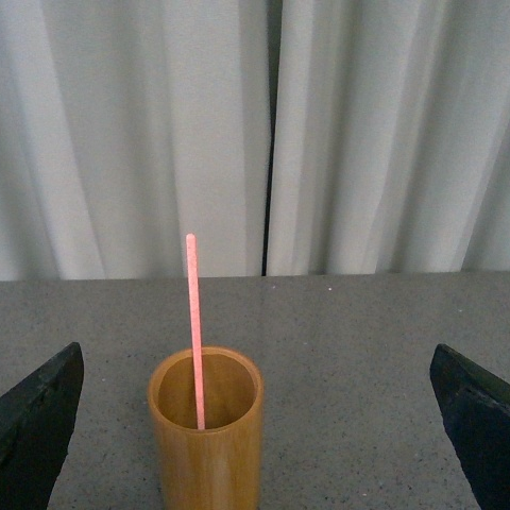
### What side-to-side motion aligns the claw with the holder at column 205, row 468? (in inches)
0.5 inches left.

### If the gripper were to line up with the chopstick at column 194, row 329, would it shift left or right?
Left.

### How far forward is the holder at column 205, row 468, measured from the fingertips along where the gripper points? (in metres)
0.093 metres.

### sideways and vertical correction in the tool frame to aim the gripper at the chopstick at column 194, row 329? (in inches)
0.9 inches left, 5.2 inches down.

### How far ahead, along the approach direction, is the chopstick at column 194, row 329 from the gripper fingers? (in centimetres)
16.9 centimetres.

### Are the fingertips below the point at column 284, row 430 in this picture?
No.

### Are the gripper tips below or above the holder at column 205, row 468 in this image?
Above.

